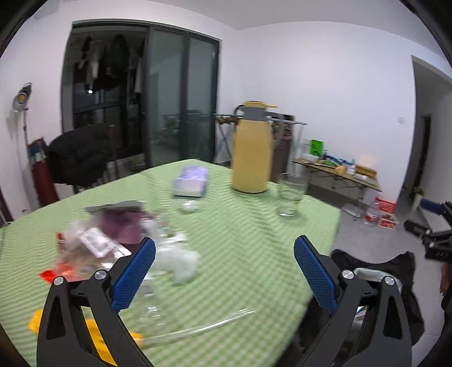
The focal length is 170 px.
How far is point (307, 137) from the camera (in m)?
2.199
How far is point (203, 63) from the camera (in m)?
2.160
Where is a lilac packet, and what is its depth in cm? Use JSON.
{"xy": [190, 182], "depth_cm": 53.4}
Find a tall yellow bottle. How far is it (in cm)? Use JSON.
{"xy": [253, 144], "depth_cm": 52.8}
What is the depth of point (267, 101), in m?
2.412
